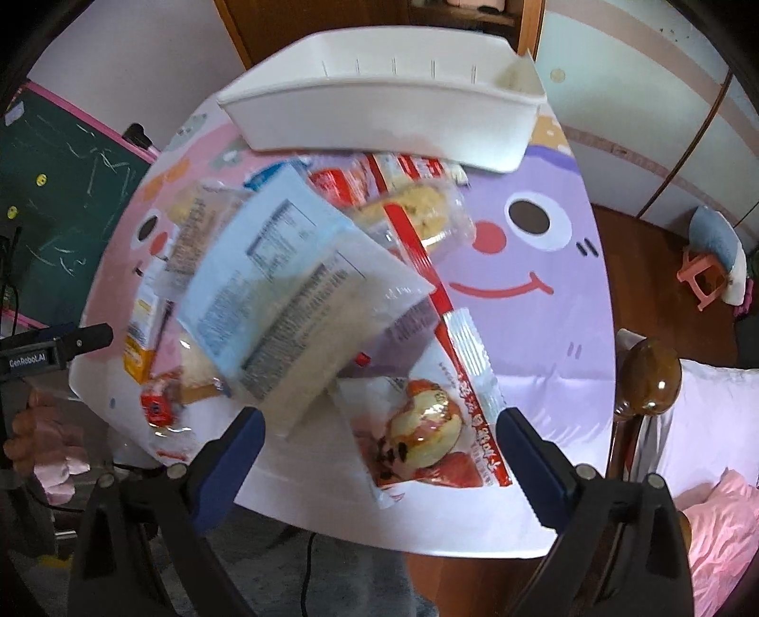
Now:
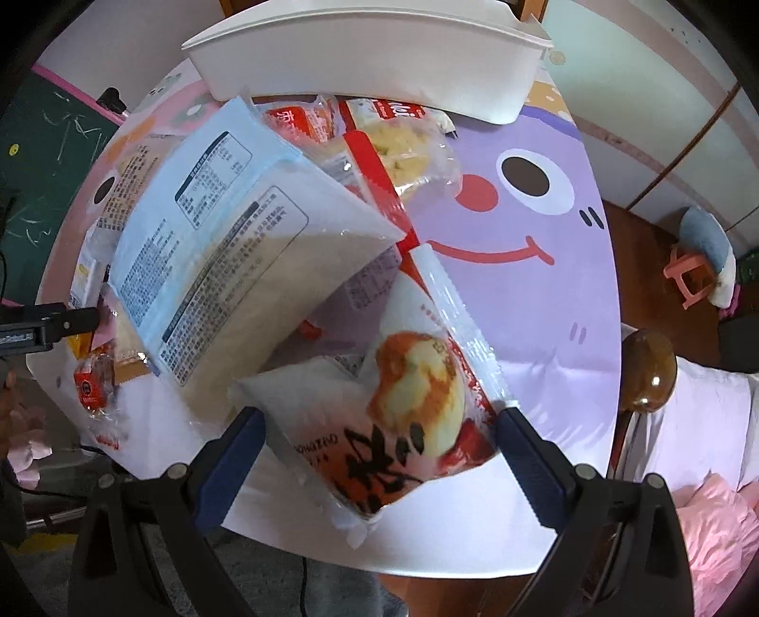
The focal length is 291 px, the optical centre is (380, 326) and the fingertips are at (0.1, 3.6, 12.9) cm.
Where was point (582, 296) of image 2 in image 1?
[577, 319]
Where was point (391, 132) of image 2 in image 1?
[417, 192]
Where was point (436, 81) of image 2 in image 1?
[450, 139]
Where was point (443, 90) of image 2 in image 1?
[457, 146]
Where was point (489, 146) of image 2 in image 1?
[497, 191]
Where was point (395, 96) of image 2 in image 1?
[416, 152]
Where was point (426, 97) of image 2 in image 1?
[442, 152]
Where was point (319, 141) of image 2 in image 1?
[357, 200]
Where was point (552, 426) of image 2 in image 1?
[554, 427]
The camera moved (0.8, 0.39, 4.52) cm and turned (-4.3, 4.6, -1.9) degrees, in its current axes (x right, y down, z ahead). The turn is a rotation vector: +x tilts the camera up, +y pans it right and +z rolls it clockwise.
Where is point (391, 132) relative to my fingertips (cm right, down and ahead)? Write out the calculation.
Same point in image 1: (417, 192)
Lens distortion: too large to triangulate
Depth by eye ≈ 14.9 cm
Right of the camera ≈ 0.7 cm
Down from the camera ≈ -11.8 cm
From the fingertips = (right, down, depth) − fingertips = (0.7, -11.8, 14.9) − (0.1, 3.6, 12.9) = (0.6, -15.4, 2.0) cm
Between the fingers? no
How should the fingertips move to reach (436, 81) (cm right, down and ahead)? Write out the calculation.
Same point in image 1: (450, 139)
Lens distortion: too large to triangulate
Depth by eye ≈ 15.3 cm
Right of the camera ≈ 4.0 cm
Down from the camera ≈ -17.9 cm
From the fingertips = (right, down, depth) − fingertips = (4.0, -17.9, 15.3) − (0.1, 3.6, 12.9) = (3.9, -21.5, 2.4) cm
Between the fingers? no
